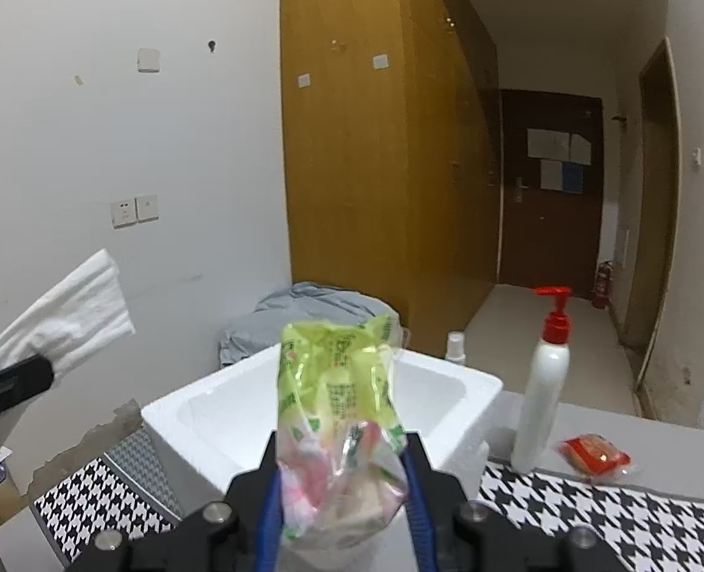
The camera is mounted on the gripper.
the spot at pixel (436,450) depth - 6.6 inches
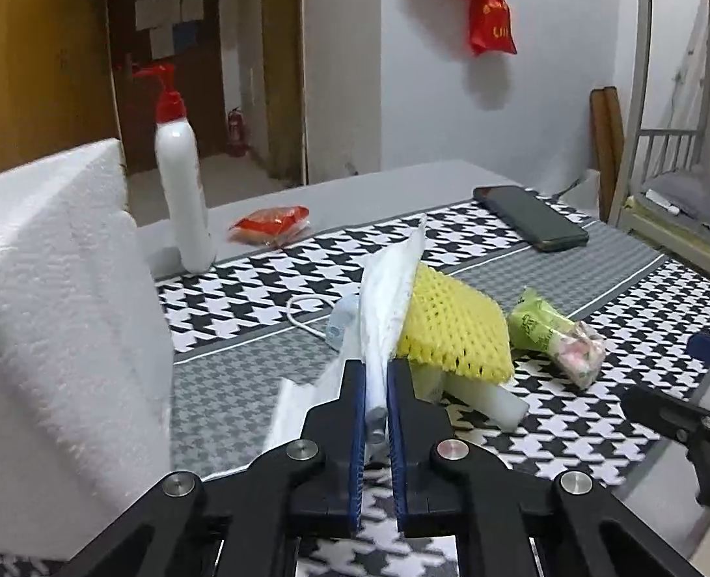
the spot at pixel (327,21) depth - 59.0 inches
